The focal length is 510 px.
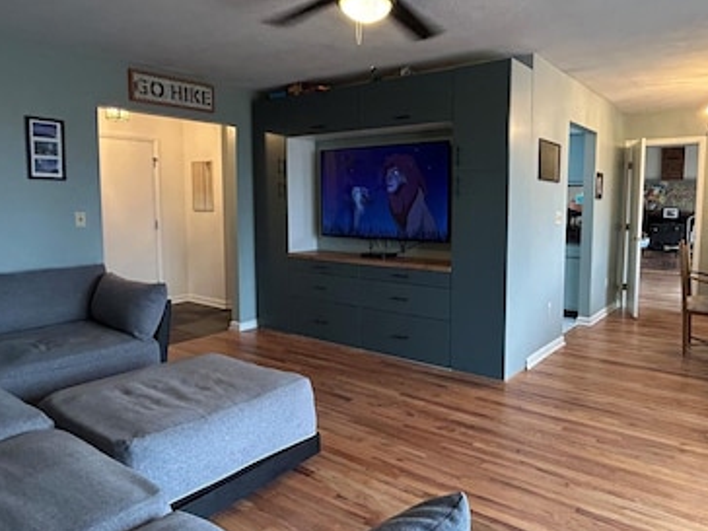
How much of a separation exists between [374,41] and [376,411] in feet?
7.89

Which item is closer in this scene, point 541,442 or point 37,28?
point 541,442

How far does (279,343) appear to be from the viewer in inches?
187

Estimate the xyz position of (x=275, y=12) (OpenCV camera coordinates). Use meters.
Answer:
(-0.42, -1.43, 2.92)

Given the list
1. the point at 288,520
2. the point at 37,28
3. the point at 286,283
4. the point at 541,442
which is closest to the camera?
the point at 288,520

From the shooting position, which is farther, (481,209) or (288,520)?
(481,209)

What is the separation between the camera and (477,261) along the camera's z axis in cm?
363

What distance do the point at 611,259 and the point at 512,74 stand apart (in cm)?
334

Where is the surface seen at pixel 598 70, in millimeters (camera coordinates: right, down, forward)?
(1993, -1575, 3880)

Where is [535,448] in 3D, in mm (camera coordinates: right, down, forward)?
(979, 966, 2647)

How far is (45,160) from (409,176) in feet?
8.61

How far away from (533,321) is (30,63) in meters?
4.03

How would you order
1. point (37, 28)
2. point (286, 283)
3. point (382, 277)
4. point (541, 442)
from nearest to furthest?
point (541, 442)
point (37, 28)
point (382, 277)
point (286, 283)

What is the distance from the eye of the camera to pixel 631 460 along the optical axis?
2469 millimetres

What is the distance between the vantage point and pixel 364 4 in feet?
6.64

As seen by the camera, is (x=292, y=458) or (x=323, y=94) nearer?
(x=292, y=458)

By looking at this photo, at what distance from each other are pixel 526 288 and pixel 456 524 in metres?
3.15

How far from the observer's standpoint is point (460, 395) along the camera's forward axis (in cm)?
340

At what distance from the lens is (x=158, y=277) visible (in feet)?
21.3

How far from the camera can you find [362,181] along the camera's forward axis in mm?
4597

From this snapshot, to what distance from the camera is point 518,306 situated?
3648 millimetres

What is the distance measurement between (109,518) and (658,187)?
38.2 ft

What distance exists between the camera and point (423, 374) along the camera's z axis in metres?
3.85
